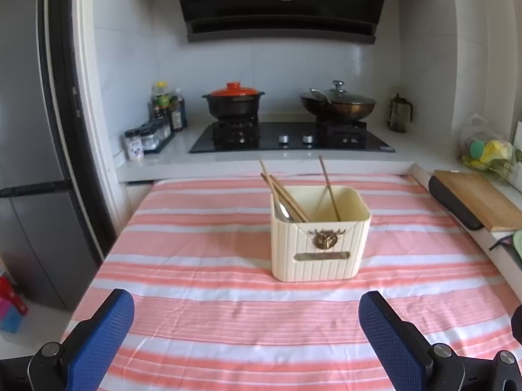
- How far does the camera sit from the pink-and-white striped cloth (mm)? Return JSON.
- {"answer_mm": 322}
- Would a 90 millimetres slot accommodate the red-lidded pot widthwise? Return JSON.
- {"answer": false}
- How far off is the red-lidded pot from whoever took this picture (mm)? Return JSON.
- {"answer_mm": 938}
